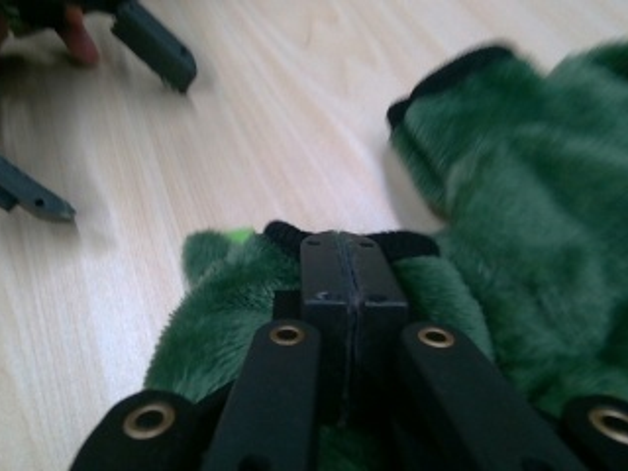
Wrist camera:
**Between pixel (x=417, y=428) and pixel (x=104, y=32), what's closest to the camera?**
pixel (x=417, y=428)

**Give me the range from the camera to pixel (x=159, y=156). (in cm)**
18.7 centimetres

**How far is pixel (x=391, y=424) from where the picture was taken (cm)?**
7.6 centimetres

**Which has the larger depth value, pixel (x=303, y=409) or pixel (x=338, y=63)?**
pixel (x=338, y=63)

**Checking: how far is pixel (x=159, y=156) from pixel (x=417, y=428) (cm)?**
16.0 centimetres

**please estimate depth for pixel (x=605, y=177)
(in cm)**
11.2 centimetres

